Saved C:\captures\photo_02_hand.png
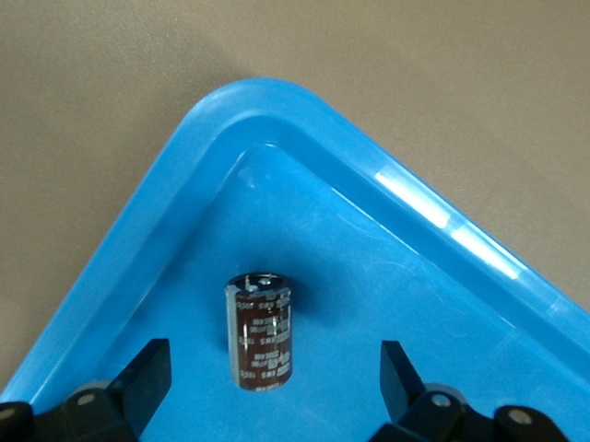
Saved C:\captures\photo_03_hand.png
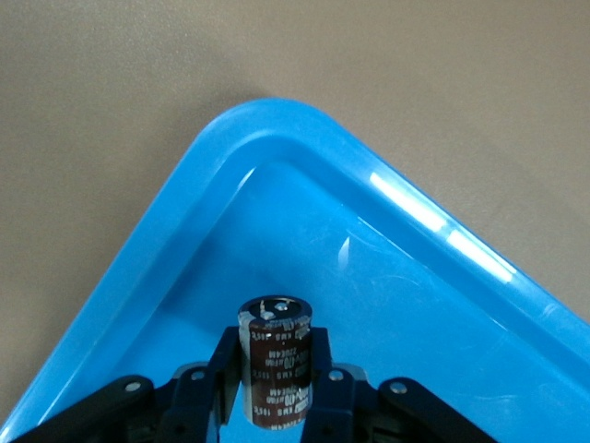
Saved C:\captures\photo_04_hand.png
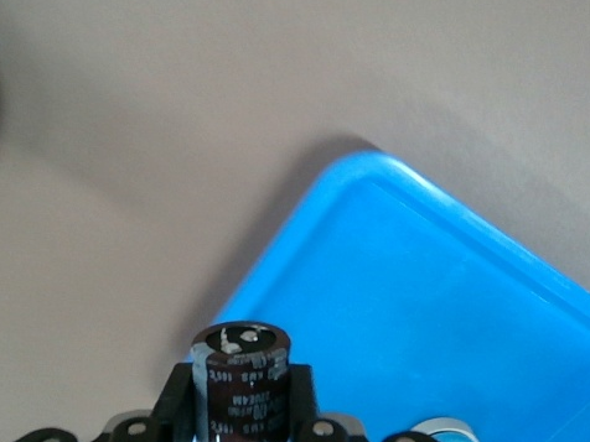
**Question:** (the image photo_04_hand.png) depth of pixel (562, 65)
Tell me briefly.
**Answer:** Its depth is about 0.31 m.

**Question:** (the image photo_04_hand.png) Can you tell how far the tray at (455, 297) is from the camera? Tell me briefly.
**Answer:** That's 0.36 m.

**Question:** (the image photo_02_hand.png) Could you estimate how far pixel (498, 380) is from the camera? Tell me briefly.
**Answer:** 0.19 m from the camera.

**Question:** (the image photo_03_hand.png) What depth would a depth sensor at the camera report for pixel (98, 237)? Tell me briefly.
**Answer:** Somewhere near 0.17 m.

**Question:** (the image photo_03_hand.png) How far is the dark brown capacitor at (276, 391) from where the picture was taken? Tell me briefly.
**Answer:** It's roughly 0.14 m from the lens.

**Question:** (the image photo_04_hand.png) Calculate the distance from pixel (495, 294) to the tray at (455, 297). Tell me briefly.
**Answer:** Just about 0.03 m.

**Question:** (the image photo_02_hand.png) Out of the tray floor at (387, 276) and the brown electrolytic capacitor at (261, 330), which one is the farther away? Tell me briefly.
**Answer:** The tray floor is the more distant one.

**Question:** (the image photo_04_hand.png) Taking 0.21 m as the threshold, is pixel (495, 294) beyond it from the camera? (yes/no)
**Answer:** yes

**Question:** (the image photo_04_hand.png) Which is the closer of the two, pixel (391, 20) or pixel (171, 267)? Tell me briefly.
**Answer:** Closer: pixel (391, 20)

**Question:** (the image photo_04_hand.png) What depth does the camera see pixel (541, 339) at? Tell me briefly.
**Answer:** About 0.38 m from the camera.

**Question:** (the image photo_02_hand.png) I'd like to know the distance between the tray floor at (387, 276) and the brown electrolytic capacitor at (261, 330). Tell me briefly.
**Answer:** That's roughly 0.07 m.

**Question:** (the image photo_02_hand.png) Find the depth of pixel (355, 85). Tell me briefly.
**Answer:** 0.16 m from the camera.

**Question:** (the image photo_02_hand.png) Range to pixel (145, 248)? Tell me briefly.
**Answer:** Close to 0.14 m.

